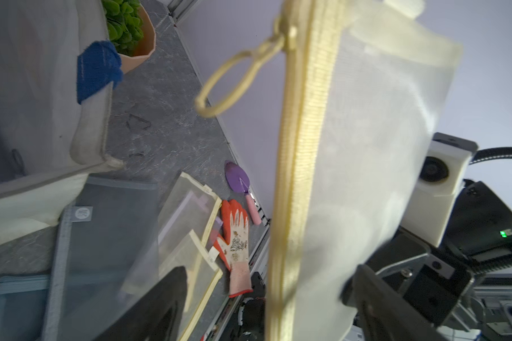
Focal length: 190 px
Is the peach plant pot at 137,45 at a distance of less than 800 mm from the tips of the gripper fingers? Yes
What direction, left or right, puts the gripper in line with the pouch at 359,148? To grasp the pouch at 359,148, the jaws have to slide right.
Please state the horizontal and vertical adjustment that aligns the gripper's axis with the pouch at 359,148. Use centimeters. To center the pouch at 359,148 on the tool axis, the gripper moves 4.0 cm right and 5.8 cm up.
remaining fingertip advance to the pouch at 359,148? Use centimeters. The along-axis distance from the fingertips to the pouch at 359,148 works out to 1.4 cm.
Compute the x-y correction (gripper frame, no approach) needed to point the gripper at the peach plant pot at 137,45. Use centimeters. To center the peach plant pot at 137,45 on the tool axis, the gripper moves 20.5 cm left and 11.4 cm up.
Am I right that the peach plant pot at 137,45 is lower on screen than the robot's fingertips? No.
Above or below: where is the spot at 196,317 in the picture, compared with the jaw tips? In the picture, the spot at 196,317 is below the jaw tips.
